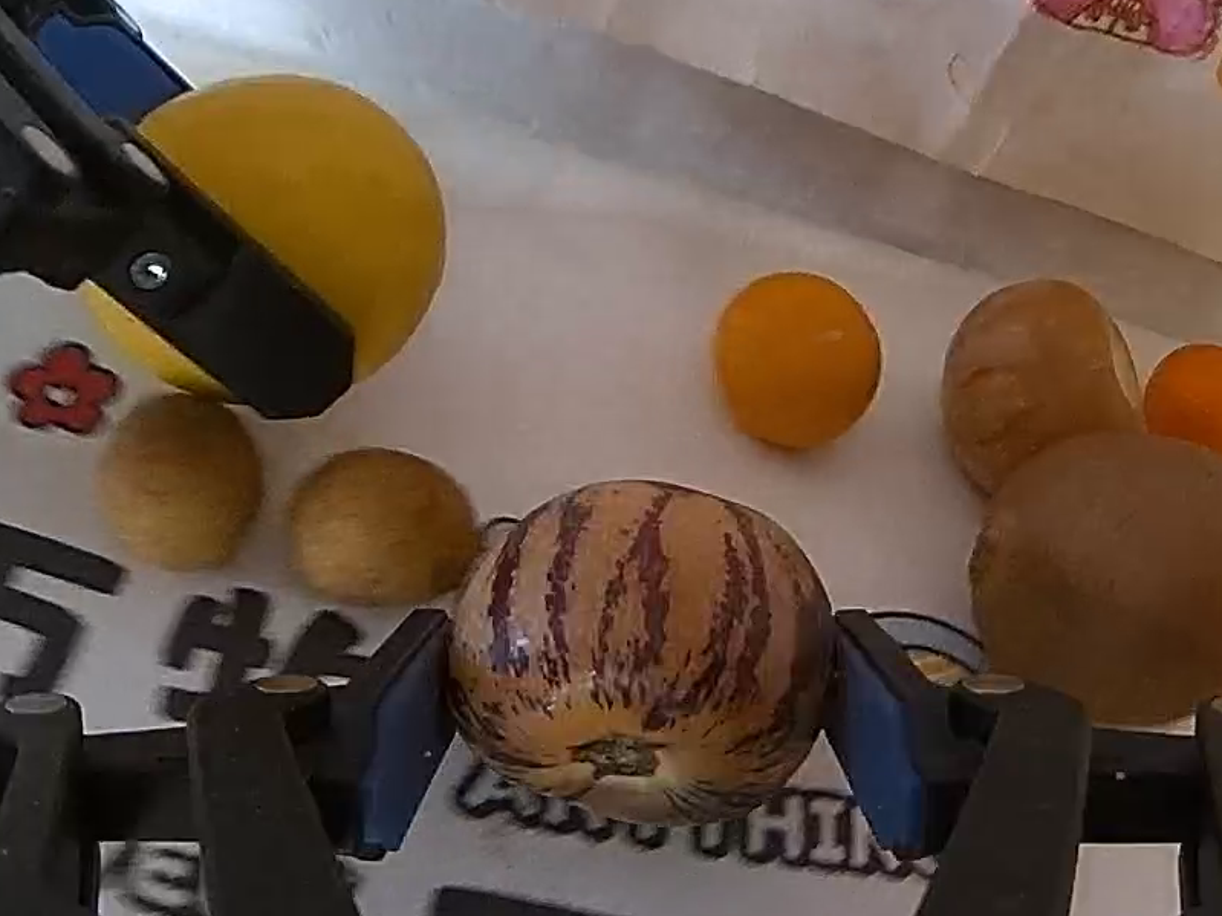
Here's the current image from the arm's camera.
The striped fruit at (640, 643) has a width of 4 centimeters.
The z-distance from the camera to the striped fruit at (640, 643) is 12 centimeters.
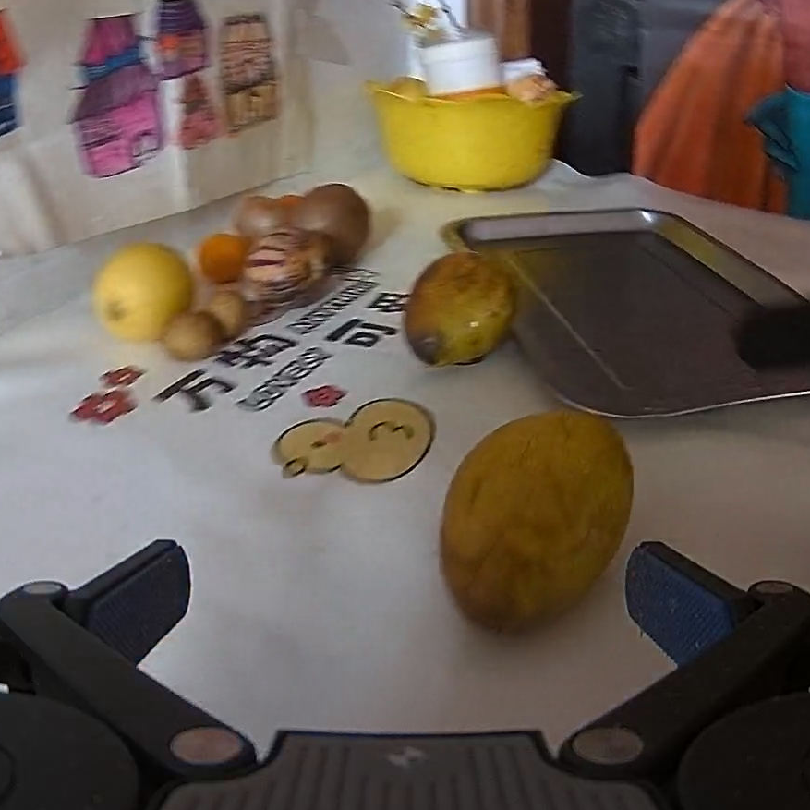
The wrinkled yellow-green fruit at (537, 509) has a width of 5 centimeters.
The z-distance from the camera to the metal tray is 42 centimeters.
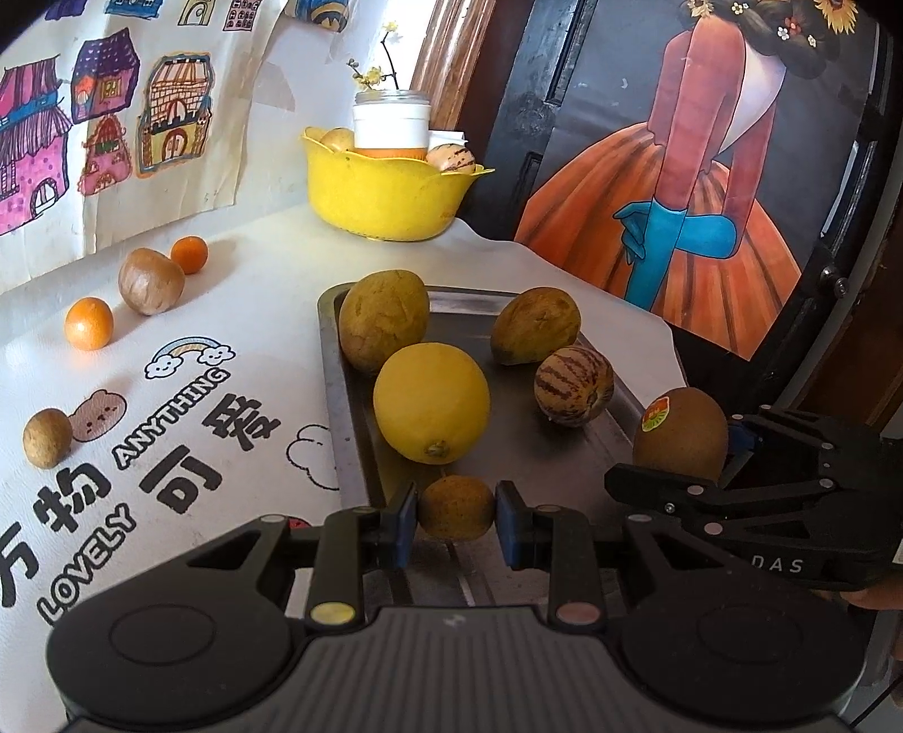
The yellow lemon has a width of 5 centimeters.
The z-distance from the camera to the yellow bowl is 37 centimeters.
